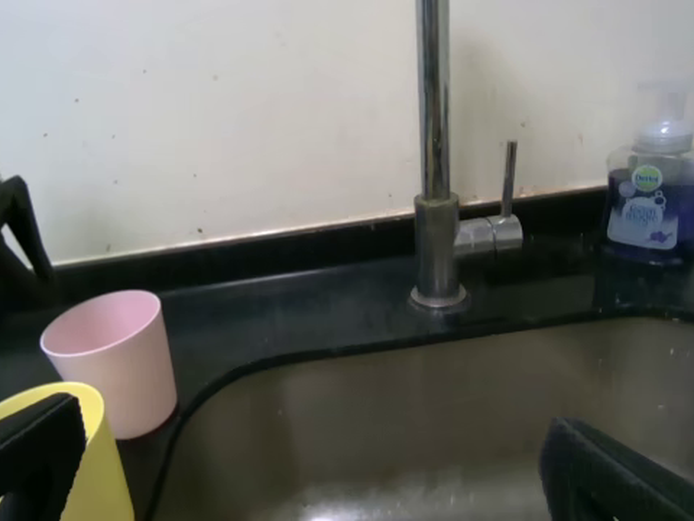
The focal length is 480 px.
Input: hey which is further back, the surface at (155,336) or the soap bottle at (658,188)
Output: the soap bottle at (658,188)
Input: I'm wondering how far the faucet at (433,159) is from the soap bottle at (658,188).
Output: 0.215 m
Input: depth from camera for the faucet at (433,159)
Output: 0.386 m
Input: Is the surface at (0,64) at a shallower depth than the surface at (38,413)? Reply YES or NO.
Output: NO
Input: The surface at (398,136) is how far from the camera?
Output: 0.472 m
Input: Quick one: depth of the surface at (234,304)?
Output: 0.468 m
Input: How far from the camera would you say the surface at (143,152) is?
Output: 0.451 m
